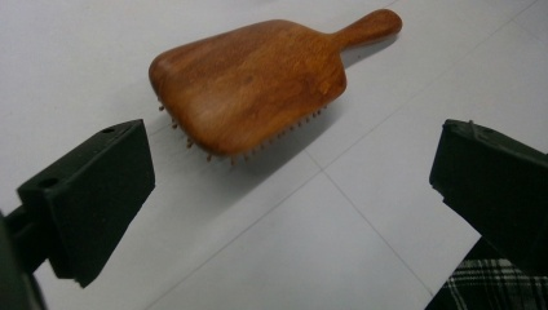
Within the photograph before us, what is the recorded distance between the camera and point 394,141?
0.740ft

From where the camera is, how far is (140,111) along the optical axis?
0.205 m

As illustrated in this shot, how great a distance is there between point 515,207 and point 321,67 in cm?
14.7

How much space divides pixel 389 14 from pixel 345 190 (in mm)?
175

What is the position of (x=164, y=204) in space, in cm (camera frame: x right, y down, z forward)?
(-7.0, 3.2, 18.0)

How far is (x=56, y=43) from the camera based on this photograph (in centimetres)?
21.8

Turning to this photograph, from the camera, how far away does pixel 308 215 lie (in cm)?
19.1

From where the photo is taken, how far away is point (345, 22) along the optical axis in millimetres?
273

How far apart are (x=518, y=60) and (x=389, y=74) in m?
0.153

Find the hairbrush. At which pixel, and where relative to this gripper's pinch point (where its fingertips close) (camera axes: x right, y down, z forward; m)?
[259, 80], offset (-0.014, -0.041, 0.062)

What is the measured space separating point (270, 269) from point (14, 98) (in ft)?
0.693

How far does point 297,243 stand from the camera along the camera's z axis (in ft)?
0.599

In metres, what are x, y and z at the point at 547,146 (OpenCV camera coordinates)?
(0.241, -0.008, 0.246)

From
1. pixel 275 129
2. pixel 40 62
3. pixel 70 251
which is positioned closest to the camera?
pixel 70 251

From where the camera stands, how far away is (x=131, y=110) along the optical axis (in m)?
0.204

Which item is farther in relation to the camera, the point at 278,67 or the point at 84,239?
the point at 278,67

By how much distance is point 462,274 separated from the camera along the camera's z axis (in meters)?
0.196

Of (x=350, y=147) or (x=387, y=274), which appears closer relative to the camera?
(x=387, y=274)
